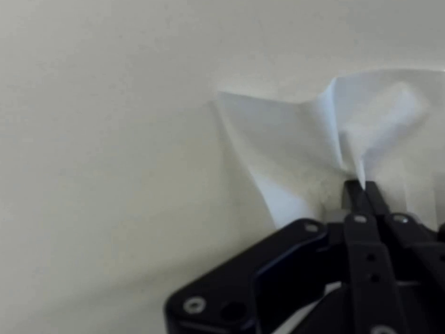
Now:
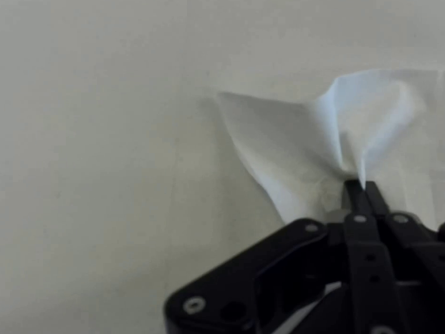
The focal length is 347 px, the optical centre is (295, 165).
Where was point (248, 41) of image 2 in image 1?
[330, 63]
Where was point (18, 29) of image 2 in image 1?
[149, 137]
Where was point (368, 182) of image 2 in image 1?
moved
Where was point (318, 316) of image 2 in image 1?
on the gripper
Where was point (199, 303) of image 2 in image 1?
on the gripper
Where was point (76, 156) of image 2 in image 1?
[229, 218]
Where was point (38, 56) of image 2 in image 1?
[172, 152]
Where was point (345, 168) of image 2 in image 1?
moved
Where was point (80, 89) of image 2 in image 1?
[212, 165]
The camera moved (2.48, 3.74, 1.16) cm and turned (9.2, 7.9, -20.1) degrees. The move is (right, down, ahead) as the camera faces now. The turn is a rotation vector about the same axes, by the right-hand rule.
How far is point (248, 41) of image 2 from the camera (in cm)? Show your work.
Same point in image 1: (330, 63)
Lens distortion: small
Corrected for the turn = (330, 63) rotated by (-9.2, -7.9, 20.1) degrees = (305, 130)
Disparity in y = 130 − 41 = 89 px
Pixels from centre = 130 − 165 = -35 px
Depth = (focal length × move down − pixels from centre × move ahead) ÷ disparity = (347 × 3.74 − (-35) × 1.16) ÷ 89 = (1297.78 − (-40.6)) ÷ 89 = 1338.38 ÷ 89 = 15.0 cm
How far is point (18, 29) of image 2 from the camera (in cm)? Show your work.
Same point in image 1: (149, 137)
Lens distortion: small
Corrected for the turn = (149, 137) rotated by (-9.2, -7.9, 20.1) degrees = (102, 132)
Disparity in y = 132 − 29 = 103 px
Pixels from centre = 132 − 165 = -33 px
Depth = (focal length × move down − pixels from centre × move ahead) ÷ disparity = (347 × 3.74 − (-33) × 1.16) ÷ 103 = (1297.78 − (-38.28)) ÷ 103 = 1336.06 ÷ 103 = 13.0 cm
